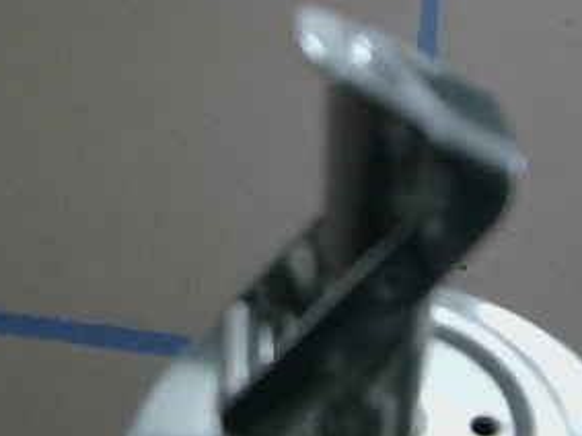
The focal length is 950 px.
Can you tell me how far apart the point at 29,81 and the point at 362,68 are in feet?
1.14

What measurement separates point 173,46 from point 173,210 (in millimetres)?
133

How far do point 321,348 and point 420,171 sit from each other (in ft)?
0.12

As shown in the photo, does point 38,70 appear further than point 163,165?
Yes

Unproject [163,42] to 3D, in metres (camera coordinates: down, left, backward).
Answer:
(-0.093, 0.068, -0.497)

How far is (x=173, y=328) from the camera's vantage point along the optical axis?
0.34m

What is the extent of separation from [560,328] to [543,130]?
0.13 meters

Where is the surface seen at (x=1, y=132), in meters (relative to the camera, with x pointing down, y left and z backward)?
(-0.039, 0.133, -0.432)

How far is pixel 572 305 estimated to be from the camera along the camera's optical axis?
360mm

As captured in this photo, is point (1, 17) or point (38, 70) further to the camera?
point (1, 17)

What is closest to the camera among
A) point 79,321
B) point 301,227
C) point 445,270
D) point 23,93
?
point 445,270

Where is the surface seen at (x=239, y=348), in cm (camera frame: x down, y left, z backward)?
(2.4, 1.0, -18.0)

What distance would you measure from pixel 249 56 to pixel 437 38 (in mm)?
103

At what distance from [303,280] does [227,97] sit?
291mm

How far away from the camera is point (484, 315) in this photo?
207 mm

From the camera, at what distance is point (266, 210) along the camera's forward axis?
1.299 ft

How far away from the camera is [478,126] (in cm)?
14.8

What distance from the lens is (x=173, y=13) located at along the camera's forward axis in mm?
521

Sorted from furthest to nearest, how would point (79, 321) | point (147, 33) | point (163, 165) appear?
point (147, 33)
point (163, 165)
point (79, 321)

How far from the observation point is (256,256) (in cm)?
37.5

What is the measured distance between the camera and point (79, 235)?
0.38 m

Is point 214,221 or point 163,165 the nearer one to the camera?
point 214,221

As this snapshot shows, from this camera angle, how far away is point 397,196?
0.15m
